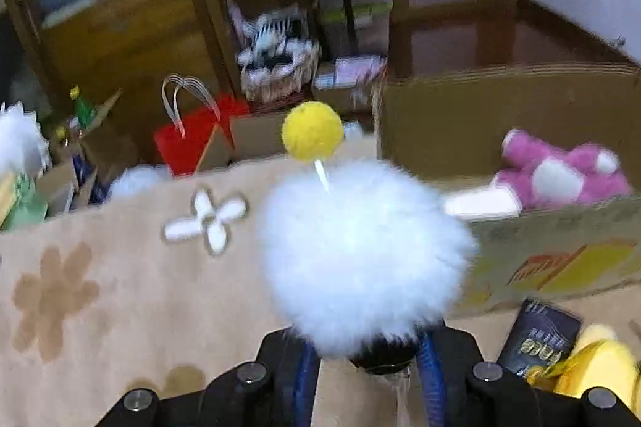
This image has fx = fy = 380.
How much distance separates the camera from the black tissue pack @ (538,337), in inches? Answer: Approximately 8.5 in.
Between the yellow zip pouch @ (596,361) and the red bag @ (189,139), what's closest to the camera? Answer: The yellow zip pouch.
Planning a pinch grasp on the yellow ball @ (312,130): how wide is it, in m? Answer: Approximately 0.015 m.
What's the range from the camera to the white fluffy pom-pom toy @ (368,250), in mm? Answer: Approximately 85 mm.
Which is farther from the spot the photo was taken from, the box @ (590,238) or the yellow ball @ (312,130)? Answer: The box.
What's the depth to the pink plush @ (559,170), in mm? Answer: Approximately 275 mm.
